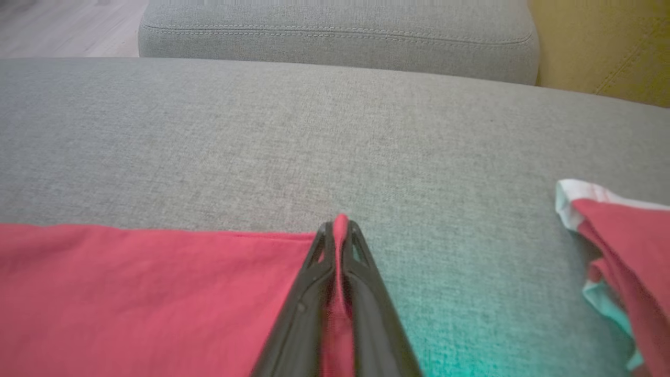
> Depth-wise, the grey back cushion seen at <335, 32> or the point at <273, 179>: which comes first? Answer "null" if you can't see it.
The point at <273, 179>.
